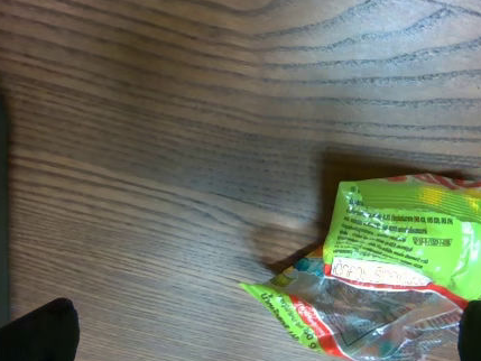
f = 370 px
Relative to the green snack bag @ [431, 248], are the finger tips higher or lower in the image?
lower
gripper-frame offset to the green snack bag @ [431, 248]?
right by 7.5cm, down by 2.2cm and forward by 6.4cm
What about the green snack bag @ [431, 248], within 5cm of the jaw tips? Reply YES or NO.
NO
